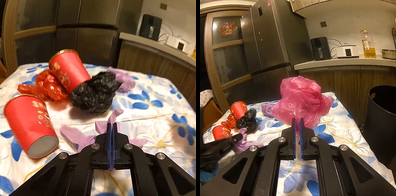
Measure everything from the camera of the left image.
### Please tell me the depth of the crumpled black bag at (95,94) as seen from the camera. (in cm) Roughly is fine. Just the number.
17

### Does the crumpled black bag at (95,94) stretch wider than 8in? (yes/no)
no

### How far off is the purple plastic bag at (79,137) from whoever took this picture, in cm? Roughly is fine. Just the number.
14

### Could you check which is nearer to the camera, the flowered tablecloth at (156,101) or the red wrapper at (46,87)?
red wrapper

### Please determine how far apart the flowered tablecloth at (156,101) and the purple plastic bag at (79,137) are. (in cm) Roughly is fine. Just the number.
22

